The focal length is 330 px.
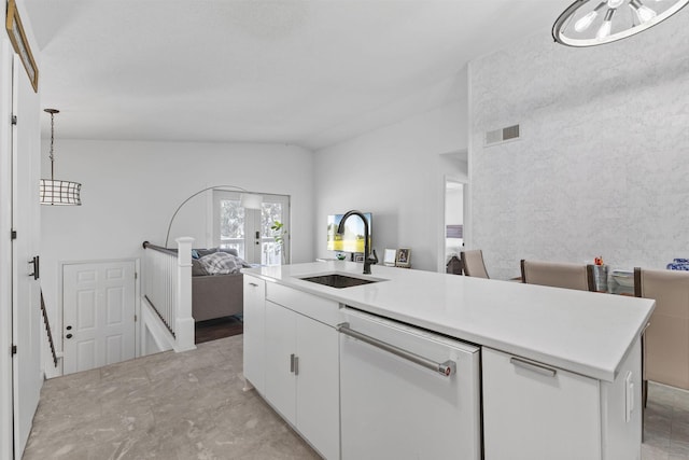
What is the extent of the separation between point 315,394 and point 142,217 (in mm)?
4762

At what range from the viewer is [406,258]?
480 centimetres

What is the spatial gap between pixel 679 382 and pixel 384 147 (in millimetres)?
4353

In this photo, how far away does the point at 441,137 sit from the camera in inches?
177

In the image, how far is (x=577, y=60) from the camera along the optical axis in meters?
2.91

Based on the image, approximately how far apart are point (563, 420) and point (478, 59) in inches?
145

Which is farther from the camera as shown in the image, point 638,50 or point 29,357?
point 638,50

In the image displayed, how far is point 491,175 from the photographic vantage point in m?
3.52

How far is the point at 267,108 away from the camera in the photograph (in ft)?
13.4

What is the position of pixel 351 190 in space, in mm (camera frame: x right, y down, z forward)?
(127, -724, 5926)

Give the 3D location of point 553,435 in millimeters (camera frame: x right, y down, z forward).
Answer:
(486, 478, 757)

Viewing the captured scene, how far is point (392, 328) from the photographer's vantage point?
1.11 metres

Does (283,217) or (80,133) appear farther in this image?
(283,217)

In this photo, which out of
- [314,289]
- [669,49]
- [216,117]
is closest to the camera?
[314,289]

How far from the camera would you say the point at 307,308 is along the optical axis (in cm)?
158

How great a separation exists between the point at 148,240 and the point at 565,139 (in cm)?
559

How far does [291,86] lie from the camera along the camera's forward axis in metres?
3.46

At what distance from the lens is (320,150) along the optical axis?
22.2 ft

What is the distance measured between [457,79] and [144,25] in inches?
123

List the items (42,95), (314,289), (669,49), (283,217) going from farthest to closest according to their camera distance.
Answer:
(283,217), (42,95), (669,49), (314,289)

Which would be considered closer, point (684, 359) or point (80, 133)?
point (684, 359)

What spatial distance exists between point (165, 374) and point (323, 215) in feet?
14.5

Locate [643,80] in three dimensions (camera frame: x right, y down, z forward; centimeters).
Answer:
(237, -119, 258)
